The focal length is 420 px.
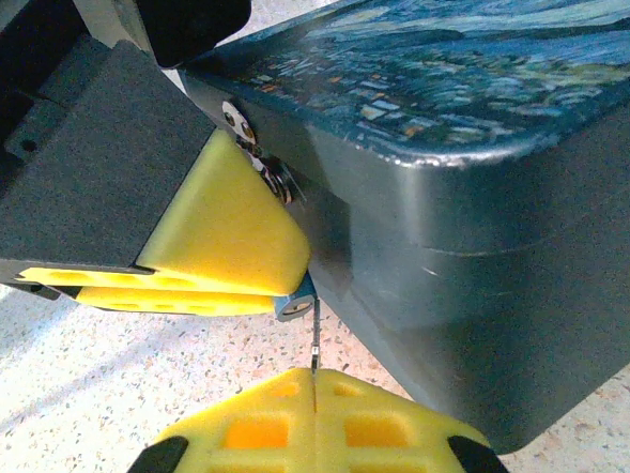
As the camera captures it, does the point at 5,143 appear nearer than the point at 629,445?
Yes

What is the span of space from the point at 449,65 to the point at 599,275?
2.01 inches

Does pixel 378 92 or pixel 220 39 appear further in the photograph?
pixel 220 39

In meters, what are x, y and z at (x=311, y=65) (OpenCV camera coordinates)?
(-0.001, -0.045, 0.111)

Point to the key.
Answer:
[316,344]

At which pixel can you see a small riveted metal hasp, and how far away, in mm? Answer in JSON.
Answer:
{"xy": [246, 134], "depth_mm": 114}

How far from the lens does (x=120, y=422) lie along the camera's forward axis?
0.696 feet

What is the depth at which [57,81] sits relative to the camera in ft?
0.316

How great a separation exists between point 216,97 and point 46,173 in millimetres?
58

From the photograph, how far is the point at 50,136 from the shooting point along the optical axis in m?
0.086

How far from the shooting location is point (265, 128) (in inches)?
4.04

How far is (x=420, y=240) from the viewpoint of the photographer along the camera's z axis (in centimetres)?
6.6

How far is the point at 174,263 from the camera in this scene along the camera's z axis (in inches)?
3.36

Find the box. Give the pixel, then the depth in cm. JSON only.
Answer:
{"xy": [479, 188], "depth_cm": 5.6}

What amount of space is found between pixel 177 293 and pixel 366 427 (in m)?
0.061

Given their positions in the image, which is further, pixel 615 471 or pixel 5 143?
pixel 615 471

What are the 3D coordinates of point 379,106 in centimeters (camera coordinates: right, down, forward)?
(1.2, -2.3, 7.5)

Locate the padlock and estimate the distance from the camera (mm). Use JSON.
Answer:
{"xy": [298, 299], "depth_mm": 107}

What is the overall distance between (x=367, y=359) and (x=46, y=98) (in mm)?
140

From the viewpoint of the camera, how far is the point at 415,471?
0.059 meters

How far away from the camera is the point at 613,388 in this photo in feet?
0.418
